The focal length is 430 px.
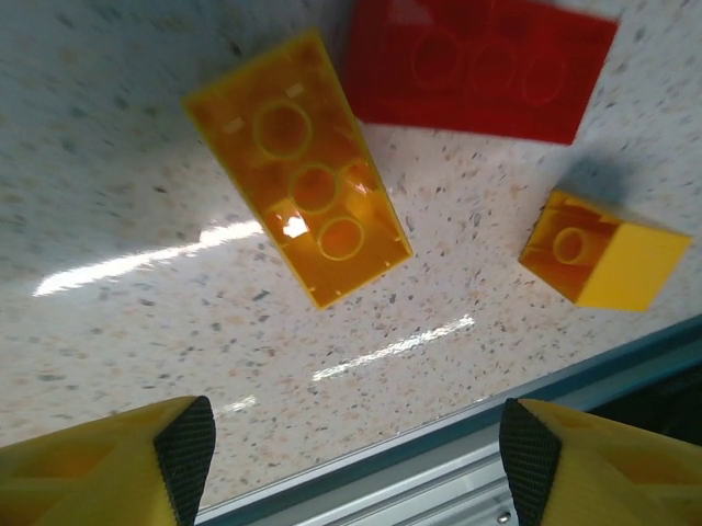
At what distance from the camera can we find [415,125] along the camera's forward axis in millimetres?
103

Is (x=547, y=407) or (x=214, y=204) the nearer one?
(x=547, y=407)

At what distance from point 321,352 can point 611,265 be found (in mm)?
104

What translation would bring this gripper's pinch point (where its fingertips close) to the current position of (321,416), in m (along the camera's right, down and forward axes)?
(-0.013, 0.030, 0.084)

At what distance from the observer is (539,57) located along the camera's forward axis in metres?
0.10

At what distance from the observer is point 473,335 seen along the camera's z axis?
0.18 meters

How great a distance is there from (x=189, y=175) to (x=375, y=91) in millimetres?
54

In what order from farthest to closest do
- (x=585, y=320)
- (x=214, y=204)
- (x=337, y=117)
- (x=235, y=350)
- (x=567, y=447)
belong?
(x=585, y=320), (x=235, y=350), (x=214, y=204), (x=337, y=117), (x=567, y=447)

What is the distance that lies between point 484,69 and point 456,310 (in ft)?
0.32

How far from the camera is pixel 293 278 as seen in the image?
0.458ft

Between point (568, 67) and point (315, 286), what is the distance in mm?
86

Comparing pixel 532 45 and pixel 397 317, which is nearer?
pixel 532 45

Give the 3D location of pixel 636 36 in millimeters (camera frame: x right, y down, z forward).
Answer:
(92, -73, 136)

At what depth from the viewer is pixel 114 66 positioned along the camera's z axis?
9.6 centimetres

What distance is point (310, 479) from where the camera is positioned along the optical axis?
0.732 ft

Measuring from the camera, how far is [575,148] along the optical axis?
5.92 inches

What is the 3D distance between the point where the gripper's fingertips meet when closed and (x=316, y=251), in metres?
0.04

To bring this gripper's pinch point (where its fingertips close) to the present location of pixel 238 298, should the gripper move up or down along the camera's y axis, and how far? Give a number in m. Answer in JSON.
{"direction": "up", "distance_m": 0.023}

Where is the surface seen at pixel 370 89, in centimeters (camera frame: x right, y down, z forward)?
(0.4, -3.9, 9.6)

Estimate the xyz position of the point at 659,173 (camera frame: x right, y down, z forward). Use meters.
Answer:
(0.125, -0.036, 0.171)

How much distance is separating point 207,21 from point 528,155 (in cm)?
10.7

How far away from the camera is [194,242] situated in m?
0.12

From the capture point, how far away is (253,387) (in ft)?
0.52

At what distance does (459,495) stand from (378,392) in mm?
122

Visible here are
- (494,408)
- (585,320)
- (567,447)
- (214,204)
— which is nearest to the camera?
(567,447)

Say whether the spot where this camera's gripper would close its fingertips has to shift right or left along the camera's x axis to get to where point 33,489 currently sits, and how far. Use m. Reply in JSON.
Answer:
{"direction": "left", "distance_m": 0.044}

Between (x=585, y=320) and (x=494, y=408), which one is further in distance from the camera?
(x=494, y=408)
